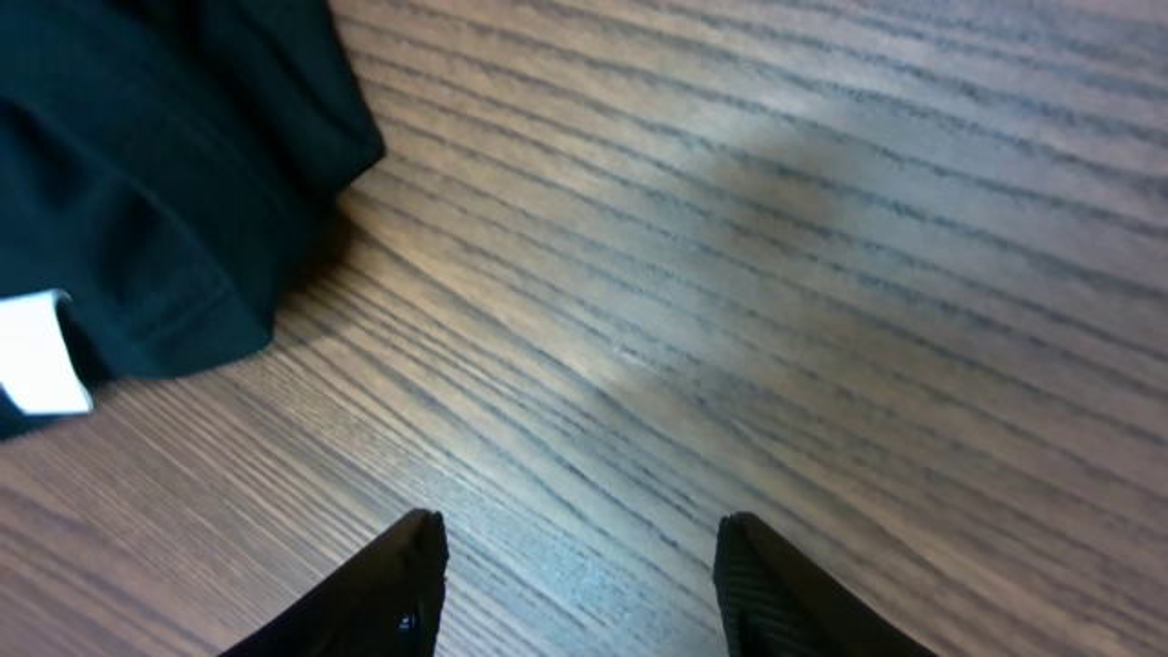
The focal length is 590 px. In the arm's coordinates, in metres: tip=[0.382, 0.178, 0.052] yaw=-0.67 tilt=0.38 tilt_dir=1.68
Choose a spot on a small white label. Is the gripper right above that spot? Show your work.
Small white label: pixel (42, 385)
Going straight down, the gripper lands at: (642, 427)
Gap right in the picture ~ -0.178 m
Gap up in the picture ~ 0.003 m
Picture right, in the arm's axes = (cos(yaw), sin(yaw)) = (cos(-0.67), sin(-0.67)) = (0.784, -0.621)
Picture up, in the arm's axes = (-sin(yaw), cos(yaw)) = (0.621, 0.784)
Move = gap right * picture right + gap up * picture up = -0.178 * (0.784, -0.621) + 0.003 * (0.621, 0.784) = (-0.138, 0.113) m
New position = tip + move = (0.382, 0.178) + (-0.138, 0.113) = (0.244, 0.291) m
Distance to move = sqrt((-0.138)**2 + 0.113**2) = 0.178 m
Lined up (within 0.02 m)? 0.178 >= 0.02, so no
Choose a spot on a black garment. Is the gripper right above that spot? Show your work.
Black garment: pixel (188, 130)
Going straight down, the gripper lands at: (642, 427)
Gap right in the picture ~ -0.108 m
Gap up in the picture ~ 0.073 m
Picture right, in the arm's axes = (cos(yaw), sin(yaw)) = (cos(-0.67), sin(-0.67)) = (0.784, -0.621)
Picture up, in the arm's axes = (-sin(yaw), cos(yaw)) = (0.621, 0.784)
Move = gap right * picture right + gap up * picture up = -0.108 * (0.784, -0.621) + 0.073 * (0.621, 0.784) = (-0.039, 0.124) m
New position = tip + move = (0.382, 0.178) + (-0.039, 0.124) = (0.343, 0.302) m
Distance to move = sqrt((-0.039)**2 + 0.124**2) = 0.130 m
Lined up (within 0.02 m)? 0.130 >= 0.02, so no
